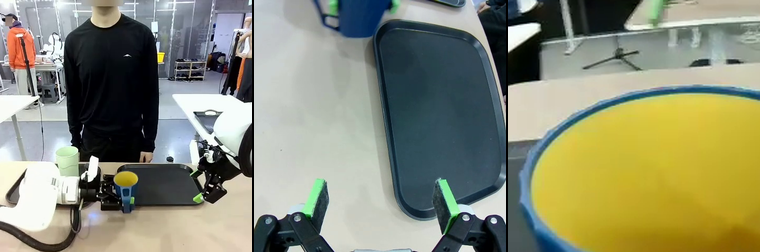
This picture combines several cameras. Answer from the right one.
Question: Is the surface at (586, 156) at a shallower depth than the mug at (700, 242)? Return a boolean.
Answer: True

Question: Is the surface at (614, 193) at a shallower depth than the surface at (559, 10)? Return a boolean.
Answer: True

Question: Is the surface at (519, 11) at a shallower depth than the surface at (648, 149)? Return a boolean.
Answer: False

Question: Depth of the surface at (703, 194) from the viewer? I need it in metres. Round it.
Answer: 0.14 m

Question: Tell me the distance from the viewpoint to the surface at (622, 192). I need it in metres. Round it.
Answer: 0.13 m

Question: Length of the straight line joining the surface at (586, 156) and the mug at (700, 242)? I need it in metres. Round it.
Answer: 0.05 m

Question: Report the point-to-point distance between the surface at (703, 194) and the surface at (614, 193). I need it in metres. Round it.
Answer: 0.03 m

